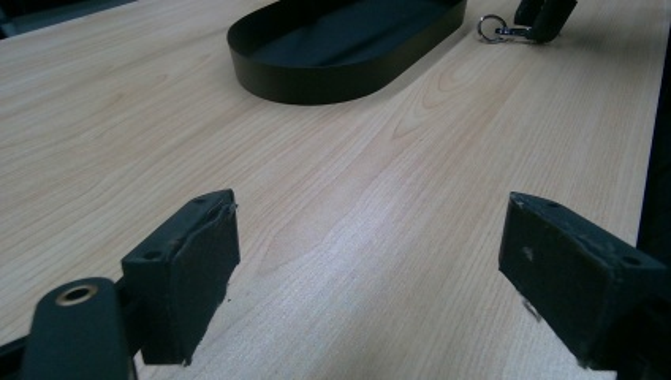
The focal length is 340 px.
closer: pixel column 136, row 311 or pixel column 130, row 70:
pixel column 136, row 311
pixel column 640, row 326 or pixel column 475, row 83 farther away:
pixel column 475, row 83
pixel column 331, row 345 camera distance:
136 millimetres
